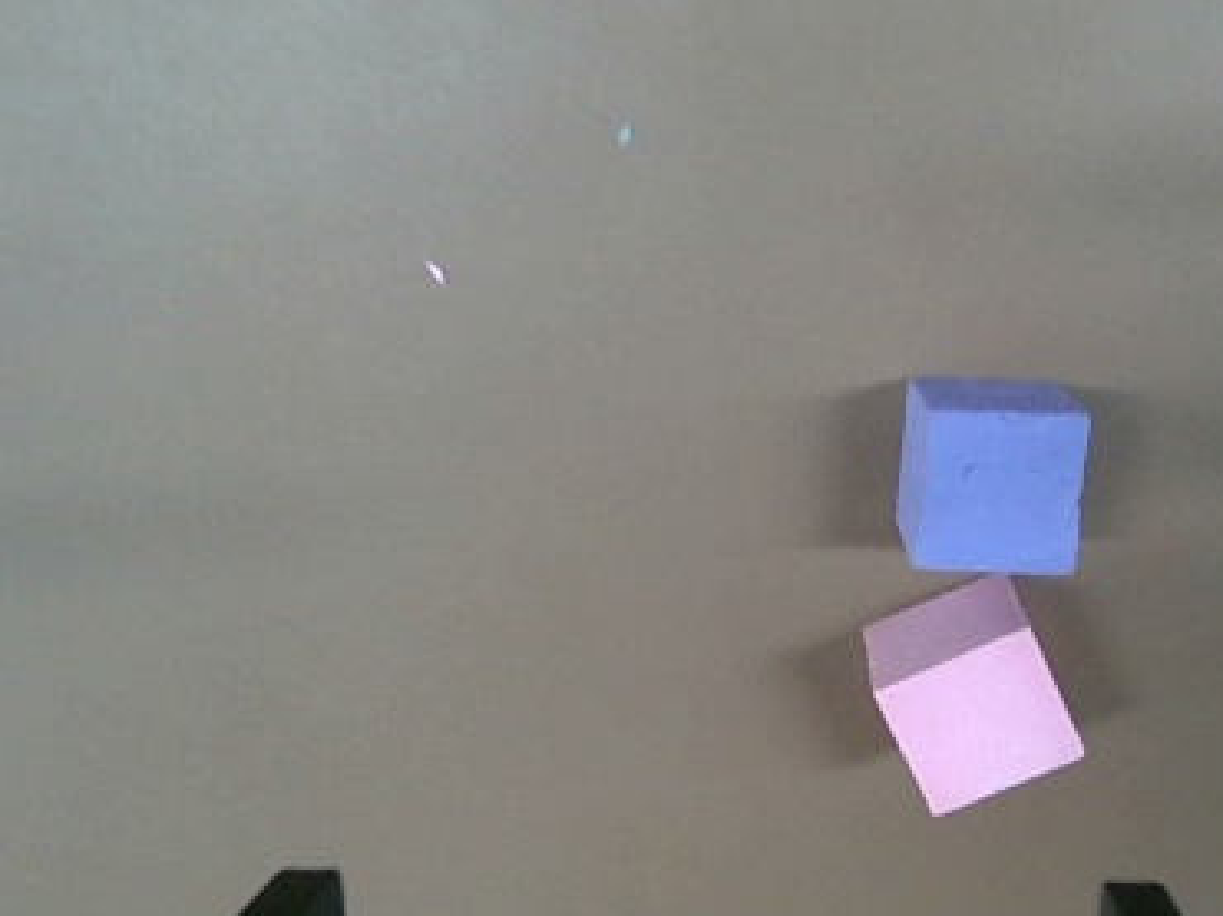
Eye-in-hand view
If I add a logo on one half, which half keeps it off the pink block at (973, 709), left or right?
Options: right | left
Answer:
left
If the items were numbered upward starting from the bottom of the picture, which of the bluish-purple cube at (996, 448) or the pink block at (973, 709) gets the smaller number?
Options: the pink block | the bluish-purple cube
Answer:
the pink block
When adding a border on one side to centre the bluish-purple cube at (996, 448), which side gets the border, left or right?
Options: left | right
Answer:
right
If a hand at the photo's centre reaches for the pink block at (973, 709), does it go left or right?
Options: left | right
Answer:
right
